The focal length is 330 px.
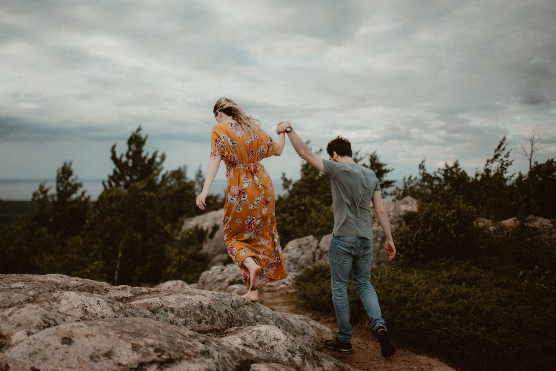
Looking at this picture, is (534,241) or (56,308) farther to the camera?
(534,241)

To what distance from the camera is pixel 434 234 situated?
22.9 feet

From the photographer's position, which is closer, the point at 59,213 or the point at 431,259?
the point at 431,259

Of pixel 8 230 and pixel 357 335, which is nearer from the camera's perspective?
pixel 357 335

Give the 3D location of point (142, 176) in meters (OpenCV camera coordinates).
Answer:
(-11.30, -0.74, 27.88)

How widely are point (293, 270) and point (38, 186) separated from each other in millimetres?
26237

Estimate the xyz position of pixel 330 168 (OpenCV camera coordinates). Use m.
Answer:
(0.56, -0.18, 3.57)

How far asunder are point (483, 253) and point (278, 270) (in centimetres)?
492

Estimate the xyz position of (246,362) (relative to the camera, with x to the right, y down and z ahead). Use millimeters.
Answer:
(-210, 1199, 2271)

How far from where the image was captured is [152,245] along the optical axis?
1695 cm

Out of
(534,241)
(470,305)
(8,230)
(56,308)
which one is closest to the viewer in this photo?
(56,308)

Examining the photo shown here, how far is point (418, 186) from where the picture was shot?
16.2m

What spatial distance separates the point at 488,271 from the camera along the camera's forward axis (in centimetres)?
590

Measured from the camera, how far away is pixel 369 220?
3.77 m

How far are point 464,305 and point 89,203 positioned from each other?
107 ft

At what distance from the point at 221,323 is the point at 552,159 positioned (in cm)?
1210

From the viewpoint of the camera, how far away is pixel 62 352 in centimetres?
182

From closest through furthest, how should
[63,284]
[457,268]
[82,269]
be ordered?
[63,284]
[457,268]
[82,269]

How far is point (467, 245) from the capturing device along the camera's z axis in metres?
6.95

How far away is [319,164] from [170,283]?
6263mm

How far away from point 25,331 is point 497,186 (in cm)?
1243

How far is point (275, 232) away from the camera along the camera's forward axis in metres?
4.38

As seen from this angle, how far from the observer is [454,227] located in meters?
6.95
